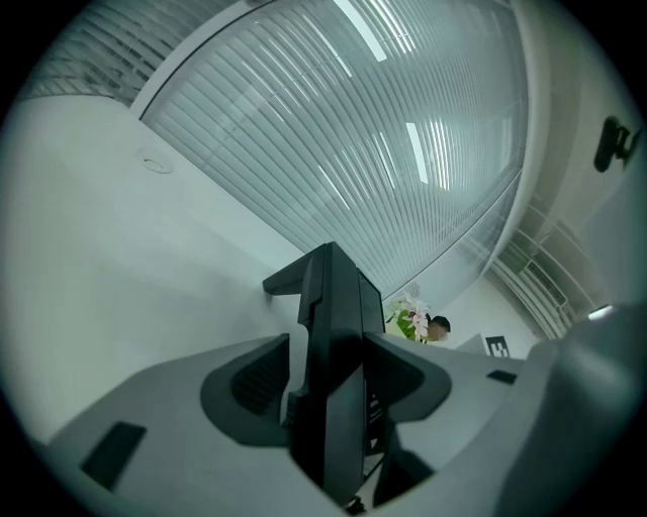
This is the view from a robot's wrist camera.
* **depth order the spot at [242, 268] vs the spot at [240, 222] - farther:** spot at [240, 222]
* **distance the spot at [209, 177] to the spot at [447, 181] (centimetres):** 71.8
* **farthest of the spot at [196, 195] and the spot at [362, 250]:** spot at [362, 250]
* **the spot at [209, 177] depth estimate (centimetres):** 24.0
